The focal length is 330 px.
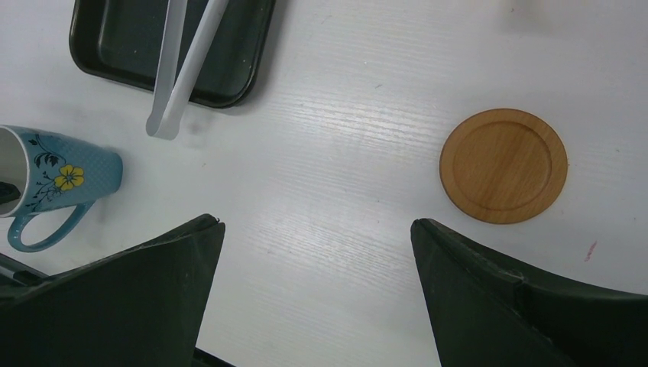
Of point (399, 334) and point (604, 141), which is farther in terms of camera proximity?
point (399, 334)

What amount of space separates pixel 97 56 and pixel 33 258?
0.27 m

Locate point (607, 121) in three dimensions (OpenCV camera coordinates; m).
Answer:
(0.209, -0.044, 0.237)

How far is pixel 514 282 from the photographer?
0.247 ft

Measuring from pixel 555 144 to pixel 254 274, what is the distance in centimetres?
28.3

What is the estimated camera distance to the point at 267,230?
32.3cm

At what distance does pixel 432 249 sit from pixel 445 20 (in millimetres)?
224

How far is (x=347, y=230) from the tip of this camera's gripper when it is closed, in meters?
0.15

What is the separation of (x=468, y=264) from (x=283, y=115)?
249 mm

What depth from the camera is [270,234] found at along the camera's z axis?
1.054 ft

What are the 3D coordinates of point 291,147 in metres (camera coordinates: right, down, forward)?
(-0.028, -0.033, 0.313)

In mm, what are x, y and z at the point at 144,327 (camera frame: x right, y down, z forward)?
(-46, 38, 85)

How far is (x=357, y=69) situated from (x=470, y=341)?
0.810ft

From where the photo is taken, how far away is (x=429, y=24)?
27.3cm

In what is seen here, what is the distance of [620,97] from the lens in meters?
0.23

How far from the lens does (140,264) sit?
0.09m

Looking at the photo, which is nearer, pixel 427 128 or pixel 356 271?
pixel 427 128

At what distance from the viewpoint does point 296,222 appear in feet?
1.03

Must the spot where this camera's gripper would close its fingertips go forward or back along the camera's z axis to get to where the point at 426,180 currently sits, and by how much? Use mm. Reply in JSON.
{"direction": "forward", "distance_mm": 128}

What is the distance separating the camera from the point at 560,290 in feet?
0.22

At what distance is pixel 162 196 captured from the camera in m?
0.36

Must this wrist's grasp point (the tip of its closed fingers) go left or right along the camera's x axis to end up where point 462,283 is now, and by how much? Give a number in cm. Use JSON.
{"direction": "right", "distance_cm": 4.4}

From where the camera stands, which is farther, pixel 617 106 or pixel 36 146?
pixel 36 146

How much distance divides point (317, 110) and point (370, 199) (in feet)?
0.31

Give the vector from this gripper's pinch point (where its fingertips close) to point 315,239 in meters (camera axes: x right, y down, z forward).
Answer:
(-0.003, 0.035, 0.159)
